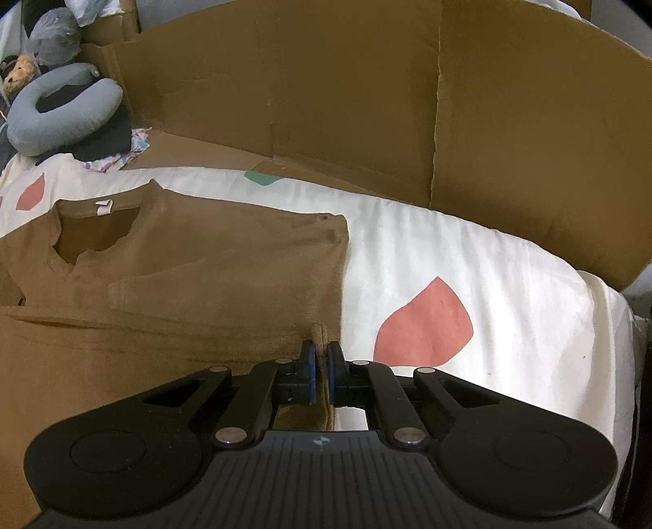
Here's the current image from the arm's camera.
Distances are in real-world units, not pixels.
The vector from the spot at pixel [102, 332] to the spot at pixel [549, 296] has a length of 338 millimetres.
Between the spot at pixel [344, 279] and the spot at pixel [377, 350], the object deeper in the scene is the spot at pixel [344, 279].
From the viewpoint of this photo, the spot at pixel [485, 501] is 33 millimetres away.
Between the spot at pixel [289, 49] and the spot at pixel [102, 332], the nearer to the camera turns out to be the spot at pixel [102, 332].
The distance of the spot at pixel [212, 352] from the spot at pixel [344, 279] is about 110 millimetres.
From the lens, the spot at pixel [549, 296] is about 183 millimetres away.
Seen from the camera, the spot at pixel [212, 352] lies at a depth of 168 millimetres.
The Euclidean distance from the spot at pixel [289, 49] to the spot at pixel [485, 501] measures 352 millimetres.
